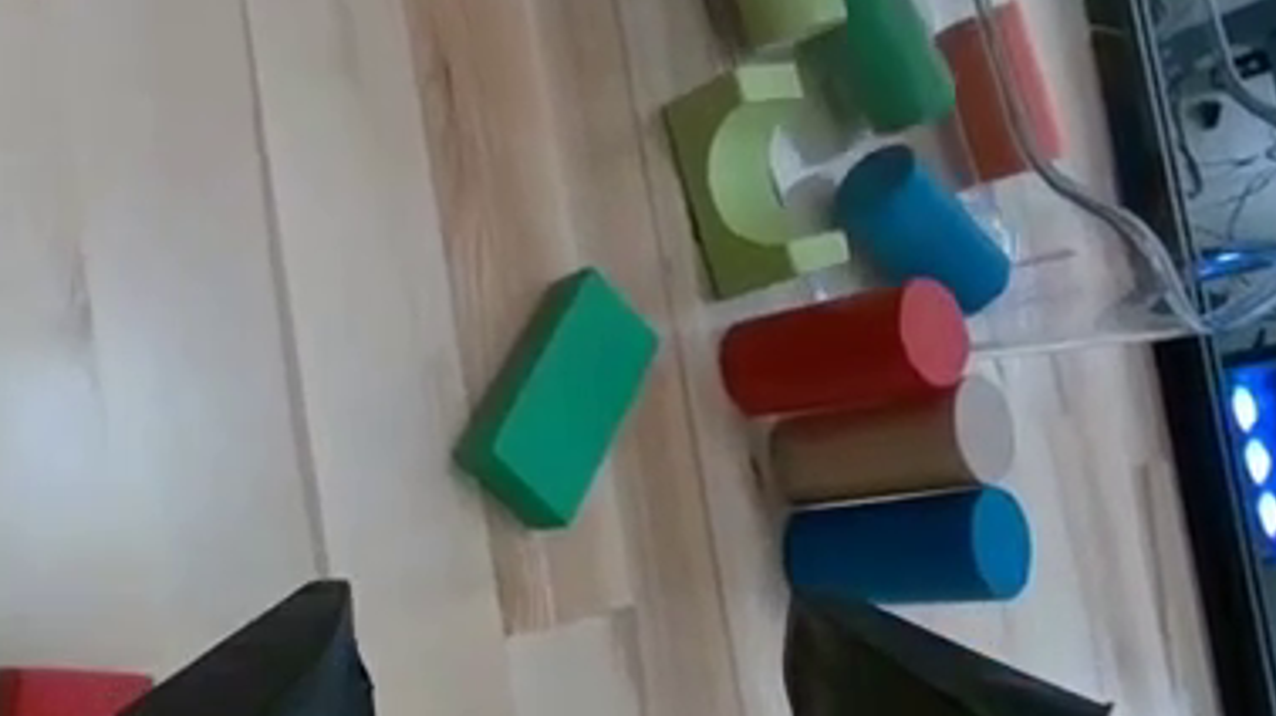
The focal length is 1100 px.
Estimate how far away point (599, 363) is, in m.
0.272
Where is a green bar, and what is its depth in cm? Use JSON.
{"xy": [558, 393], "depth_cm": 26.3}
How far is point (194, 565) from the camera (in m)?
0.217
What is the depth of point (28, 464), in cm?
20.1
